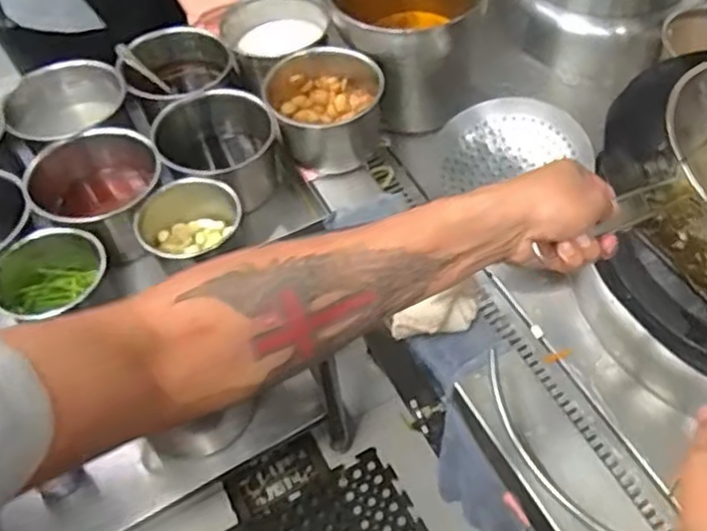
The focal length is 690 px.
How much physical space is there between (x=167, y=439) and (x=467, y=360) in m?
0.803

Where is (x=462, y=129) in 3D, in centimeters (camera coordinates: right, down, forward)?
(16.2, -19.9, 98.8)

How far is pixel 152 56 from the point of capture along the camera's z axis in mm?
1109

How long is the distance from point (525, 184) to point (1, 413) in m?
0.316

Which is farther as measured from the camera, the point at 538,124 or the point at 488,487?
the point at 538,124

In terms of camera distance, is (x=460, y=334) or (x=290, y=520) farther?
(x=290, y=520)

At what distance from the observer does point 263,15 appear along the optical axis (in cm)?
105.5

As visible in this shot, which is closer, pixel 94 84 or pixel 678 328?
pixel 678 328

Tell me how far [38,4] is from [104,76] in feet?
0.915

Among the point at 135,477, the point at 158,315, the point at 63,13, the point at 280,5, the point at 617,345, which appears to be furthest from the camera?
the point at 135,477

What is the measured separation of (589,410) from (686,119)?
1.187ft

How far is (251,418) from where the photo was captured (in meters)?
1.409

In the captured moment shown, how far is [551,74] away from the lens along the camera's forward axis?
1177mm

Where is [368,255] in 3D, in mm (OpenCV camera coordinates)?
(12, -6, 436)

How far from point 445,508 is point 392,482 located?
0.127 metres

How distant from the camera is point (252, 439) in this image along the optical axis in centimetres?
138.2

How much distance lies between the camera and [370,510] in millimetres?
1467

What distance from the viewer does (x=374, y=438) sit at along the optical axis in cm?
152.5

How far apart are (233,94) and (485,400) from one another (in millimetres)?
554

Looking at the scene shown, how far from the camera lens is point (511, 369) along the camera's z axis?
741mm

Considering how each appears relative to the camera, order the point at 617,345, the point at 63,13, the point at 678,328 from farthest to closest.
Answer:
the point at 63,13
the point at 617,345
the point at 678,328

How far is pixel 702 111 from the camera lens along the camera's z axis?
28.09 inches

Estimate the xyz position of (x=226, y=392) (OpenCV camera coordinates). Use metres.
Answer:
(-0.072, 0.074, 0.424)
